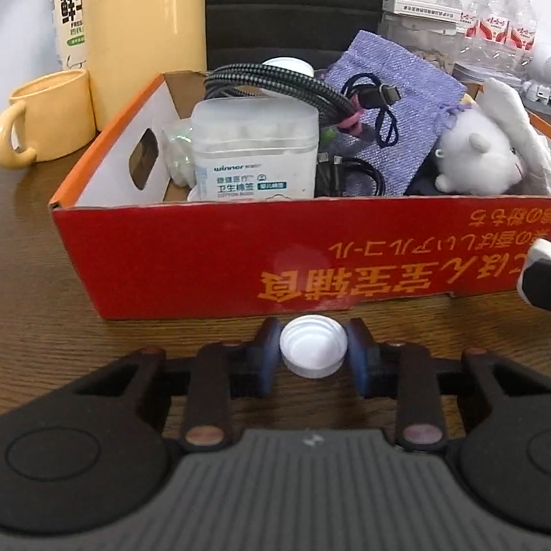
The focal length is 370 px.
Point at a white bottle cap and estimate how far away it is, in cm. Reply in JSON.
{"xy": [314, 348], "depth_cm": 14.8}
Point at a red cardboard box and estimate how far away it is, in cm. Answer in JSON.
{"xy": [369, 247], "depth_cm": 15.9}
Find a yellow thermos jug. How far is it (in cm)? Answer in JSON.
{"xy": [144, 2], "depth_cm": 27.8}
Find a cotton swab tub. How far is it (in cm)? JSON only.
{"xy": [256, 154], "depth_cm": 18.3}
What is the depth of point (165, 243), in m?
0.142
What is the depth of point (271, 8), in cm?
42.3
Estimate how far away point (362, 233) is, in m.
0.153
